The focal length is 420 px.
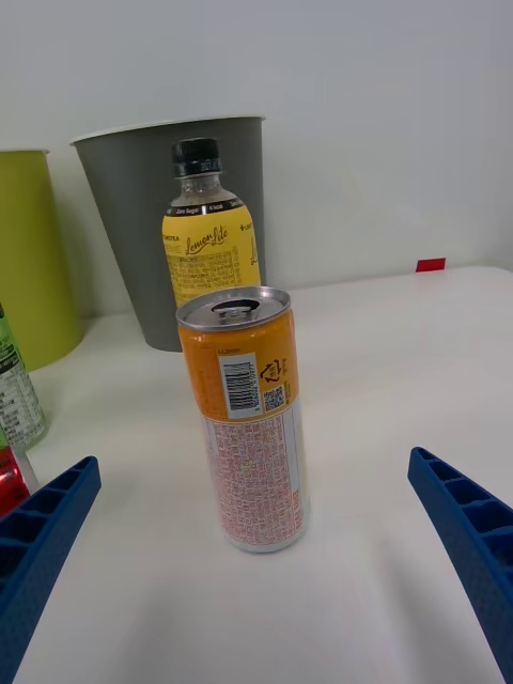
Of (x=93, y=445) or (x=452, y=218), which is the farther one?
(x=452, y=218)

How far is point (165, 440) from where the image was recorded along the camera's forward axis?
32.6 centimetres

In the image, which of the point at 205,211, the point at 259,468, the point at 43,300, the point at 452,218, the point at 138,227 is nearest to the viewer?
the point at 259,468

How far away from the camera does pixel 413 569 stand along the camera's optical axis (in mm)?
206

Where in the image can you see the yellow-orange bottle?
(211,251)

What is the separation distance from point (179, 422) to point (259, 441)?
0.564 feet

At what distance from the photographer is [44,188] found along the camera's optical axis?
0.461 m

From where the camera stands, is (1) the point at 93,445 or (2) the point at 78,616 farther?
(1) the point at 93,445

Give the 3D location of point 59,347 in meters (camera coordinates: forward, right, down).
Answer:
(0.501, -0.235, 0.006)

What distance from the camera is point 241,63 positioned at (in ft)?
1.673

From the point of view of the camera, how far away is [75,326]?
53.2 centimetres

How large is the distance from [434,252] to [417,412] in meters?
0.397

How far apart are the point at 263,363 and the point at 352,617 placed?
123 mm

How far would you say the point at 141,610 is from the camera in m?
0.203

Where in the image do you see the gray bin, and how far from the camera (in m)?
(139, 214), 0.405 m

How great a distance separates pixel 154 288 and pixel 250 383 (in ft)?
0.973

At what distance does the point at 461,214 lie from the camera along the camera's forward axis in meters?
0.614

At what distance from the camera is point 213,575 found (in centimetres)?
21.5

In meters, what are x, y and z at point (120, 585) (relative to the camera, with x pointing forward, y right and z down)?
(0.217, -0.070, 0.126)
